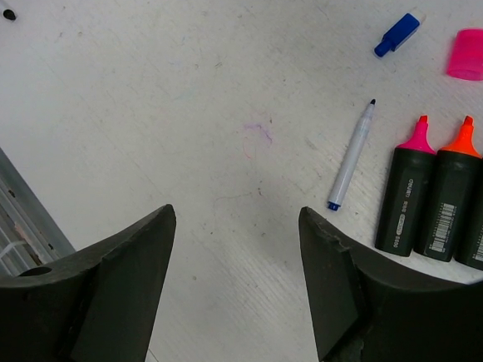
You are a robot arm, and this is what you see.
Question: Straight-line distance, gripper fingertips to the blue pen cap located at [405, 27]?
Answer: Something like 19.3 cm.

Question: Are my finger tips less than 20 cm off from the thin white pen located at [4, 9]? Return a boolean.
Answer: False

